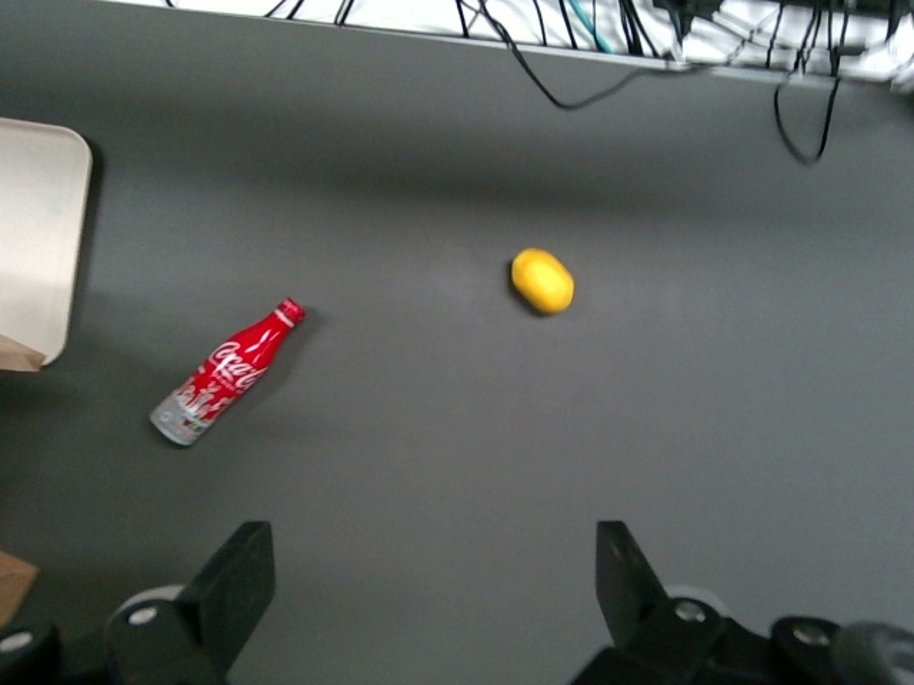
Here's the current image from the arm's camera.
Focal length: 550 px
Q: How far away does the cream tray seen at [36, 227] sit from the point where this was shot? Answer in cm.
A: about 60.9 cm
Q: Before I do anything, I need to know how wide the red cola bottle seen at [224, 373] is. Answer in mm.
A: about 53 mm
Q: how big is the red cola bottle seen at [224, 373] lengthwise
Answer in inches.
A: about 7.7 in
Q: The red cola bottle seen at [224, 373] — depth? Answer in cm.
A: about 57.2 cm
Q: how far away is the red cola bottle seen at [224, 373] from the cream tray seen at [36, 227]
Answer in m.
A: about 0.282 m
